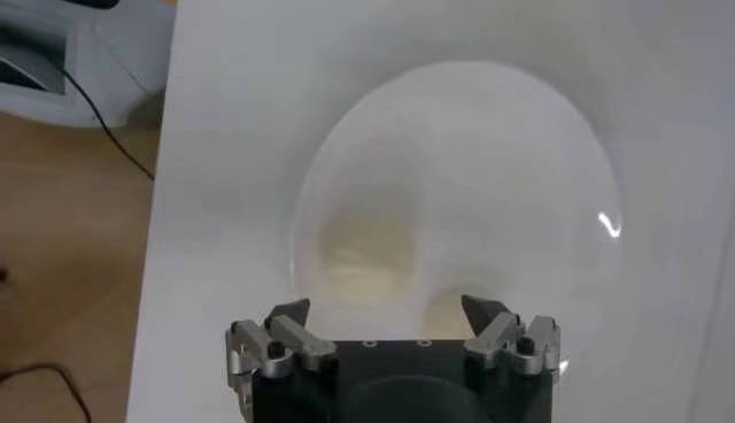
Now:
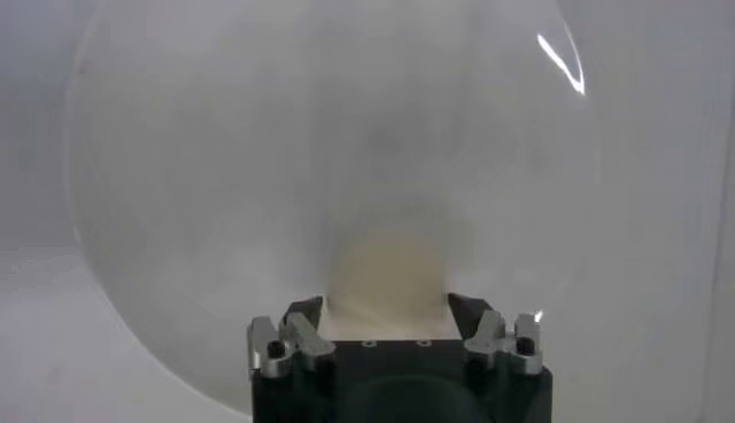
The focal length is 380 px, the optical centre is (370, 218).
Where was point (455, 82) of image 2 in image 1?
[529, 195]
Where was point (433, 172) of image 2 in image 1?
[504, 254]
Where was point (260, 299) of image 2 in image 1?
[378, 322]
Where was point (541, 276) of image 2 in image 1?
[568, 338]
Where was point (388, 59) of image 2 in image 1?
[489, 175]
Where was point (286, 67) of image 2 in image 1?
[425, 173]
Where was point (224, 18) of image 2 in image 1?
[395, 141]
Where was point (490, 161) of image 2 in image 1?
[544, 252]
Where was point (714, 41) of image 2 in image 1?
[716, 187]
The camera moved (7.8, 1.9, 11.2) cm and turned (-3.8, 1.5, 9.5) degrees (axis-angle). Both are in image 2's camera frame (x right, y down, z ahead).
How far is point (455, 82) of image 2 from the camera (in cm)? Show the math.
Match in image 1: (529, 195)
Lens distortion: small
Corrected for the turn = (529, 195) rotated by (3.8, -1.5, -9.5) degrees = (511, 145)
Shift in y = 145 - 82 = 63 px
Pixels from centre = 145 - 218 = -73 px
Depth = (focal length × move down - pixels from centre × move ahead) / shift = (380 × 1.9 - (-73) × 11.2) / 63 = (722 - (-817.6)) / 63 = 1539.6 / 63 = 24.4 cm
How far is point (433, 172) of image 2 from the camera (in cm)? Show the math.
Match in image 1: (504, 254)
Lens distortion: small
Corrected for the turn = (504, 254) rotated by (3.8, -1.5, -9.5) degrees = (495, 207)
Shift in x = 495 - 433 = 62 px
Pixels from centre = 495 - 370 = 125 px
Depth = (focal length × move right - pixels from centre × move ahead) / shift = (380 × 7.8 - 125 × 11.2) / 62 = (2964 - 1400) / 62 = 1564 / 62 = 25.2 cm
